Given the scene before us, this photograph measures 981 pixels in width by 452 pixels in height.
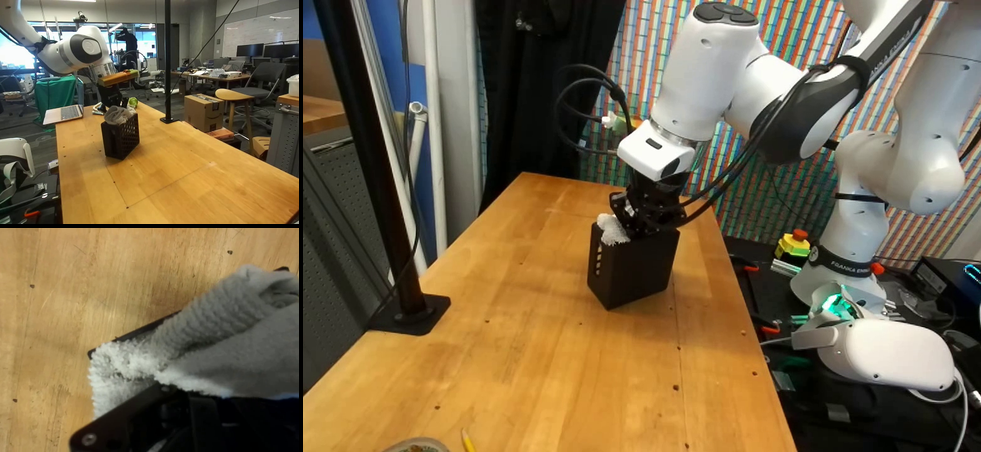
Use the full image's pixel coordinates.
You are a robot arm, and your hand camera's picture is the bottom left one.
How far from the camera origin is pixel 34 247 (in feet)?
0.961

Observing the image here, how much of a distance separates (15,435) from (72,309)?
0.197 m

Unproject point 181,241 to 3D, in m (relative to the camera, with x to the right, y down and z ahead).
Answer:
(0.038, -0.116, 0.268)

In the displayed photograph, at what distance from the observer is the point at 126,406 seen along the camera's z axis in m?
0.100

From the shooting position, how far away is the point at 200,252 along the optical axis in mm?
266

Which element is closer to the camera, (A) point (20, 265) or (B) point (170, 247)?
(B) point (170, 247)

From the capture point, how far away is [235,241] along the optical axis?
25.9 centimetres

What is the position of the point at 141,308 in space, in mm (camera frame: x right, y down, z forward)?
(-10, -39, 282)

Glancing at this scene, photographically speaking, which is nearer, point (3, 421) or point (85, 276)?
point (85, 276)

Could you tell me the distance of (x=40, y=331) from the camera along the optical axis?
0.303 meters

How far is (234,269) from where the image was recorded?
10.31 inches

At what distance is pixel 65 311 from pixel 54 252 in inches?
2.91

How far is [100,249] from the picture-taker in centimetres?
28.2

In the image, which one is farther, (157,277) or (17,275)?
(17,275)

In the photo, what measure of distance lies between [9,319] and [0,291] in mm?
37

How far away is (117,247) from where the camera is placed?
279 mm

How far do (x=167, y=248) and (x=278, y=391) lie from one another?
21.4cm

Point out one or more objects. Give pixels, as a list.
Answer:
- cloth (230,348)
